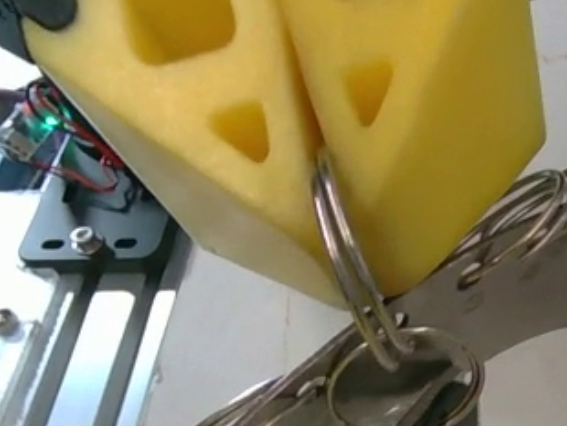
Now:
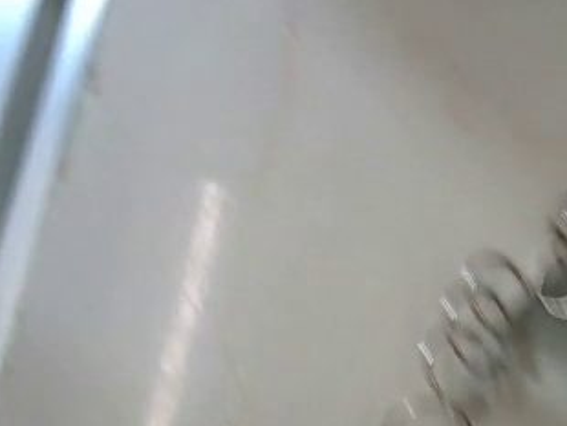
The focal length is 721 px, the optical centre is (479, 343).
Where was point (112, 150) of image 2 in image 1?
[172, 416]
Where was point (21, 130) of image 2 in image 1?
[112, 413]
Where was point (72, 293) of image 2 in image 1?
out of view
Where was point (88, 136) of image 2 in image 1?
[156, 409]
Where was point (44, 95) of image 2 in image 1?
[128, 389]
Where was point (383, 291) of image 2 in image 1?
out of view
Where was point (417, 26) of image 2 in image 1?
hidden
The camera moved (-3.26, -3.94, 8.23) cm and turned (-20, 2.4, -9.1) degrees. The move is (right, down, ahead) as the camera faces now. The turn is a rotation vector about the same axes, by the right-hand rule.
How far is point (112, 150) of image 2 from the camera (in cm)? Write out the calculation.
In image 1: (172, 416)
Lens distortion: small
Corrected for the turn = (172, 416) rotated by (20, -2.4, 9.1) degrees = (135, 104)
Parallax in y = 104 - 150 = -46 px
Pixels from centre = 104 - 343 = -239 px
Depth = (focal length * move down - pixels from centre * move ahead) / parallax = (721 * (-3.94) - (-239) * 8.23) / (-46) = (-2840.74 - (-1966.97)) / (-46) = -873.77 / (-46) = 19.0 cm
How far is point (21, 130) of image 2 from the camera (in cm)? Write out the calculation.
In image 1: (112, 413)
Lens distortion: too large to triangulate
Estimated depth ~ 19.7 cm
